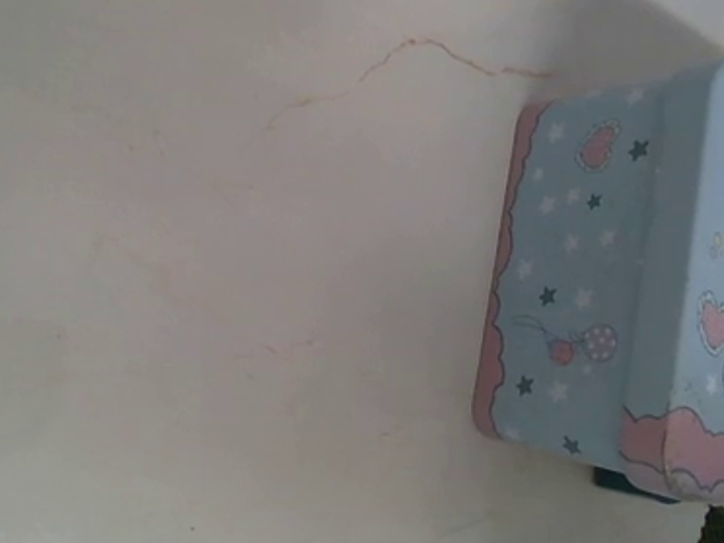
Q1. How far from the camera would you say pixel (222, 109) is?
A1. Approx. 211 millimetres

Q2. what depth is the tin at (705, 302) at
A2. Approx. 221 millimetres

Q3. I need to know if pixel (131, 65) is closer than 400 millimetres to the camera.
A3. Yep

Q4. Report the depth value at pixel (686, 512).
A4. Approx. 351 millimetres

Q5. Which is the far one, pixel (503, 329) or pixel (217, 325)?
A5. Pixel (503, 329)

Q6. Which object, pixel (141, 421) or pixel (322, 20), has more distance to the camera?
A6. Pixel (322, 20)

